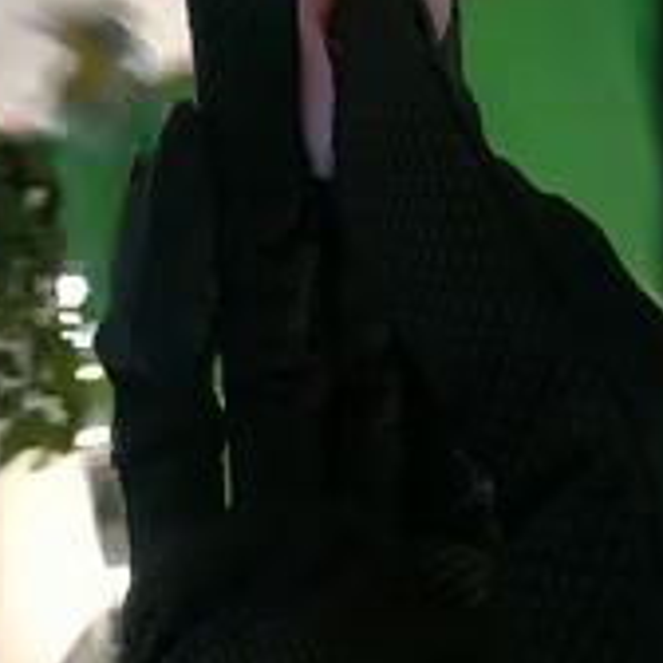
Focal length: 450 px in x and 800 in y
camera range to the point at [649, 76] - 35.2 cm
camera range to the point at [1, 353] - 251.5 cm
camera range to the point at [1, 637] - 264.3 cm
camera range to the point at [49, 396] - 272.9 cm
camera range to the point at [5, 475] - 265.3 cm
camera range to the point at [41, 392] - 269.1 cm
